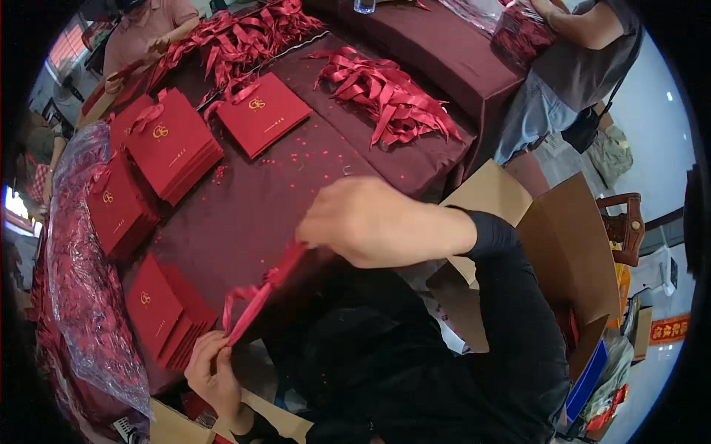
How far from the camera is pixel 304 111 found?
0.380 metres

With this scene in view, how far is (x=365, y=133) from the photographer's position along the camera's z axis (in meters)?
0.396

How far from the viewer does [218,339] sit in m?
0.198

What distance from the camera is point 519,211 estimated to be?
49.3cm

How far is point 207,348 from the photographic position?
0.610ft

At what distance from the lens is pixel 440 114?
40.7cm

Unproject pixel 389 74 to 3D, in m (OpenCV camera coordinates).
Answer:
(0.070, -0.304, 0.389)

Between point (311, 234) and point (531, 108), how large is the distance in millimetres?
797

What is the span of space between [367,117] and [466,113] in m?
0.247

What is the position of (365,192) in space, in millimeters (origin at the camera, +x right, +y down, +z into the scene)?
(8, -24, 179)

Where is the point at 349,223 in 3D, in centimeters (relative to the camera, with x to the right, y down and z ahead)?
(-0.4, 0.1, 17.1)

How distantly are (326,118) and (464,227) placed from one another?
322 millimetres

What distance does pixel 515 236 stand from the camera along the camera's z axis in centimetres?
27.2

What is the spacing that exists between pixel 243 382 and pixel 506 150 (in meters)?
1.617

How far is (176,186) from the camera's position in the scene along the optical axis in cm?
29.8

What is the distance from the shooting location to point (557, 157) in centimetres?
132.3
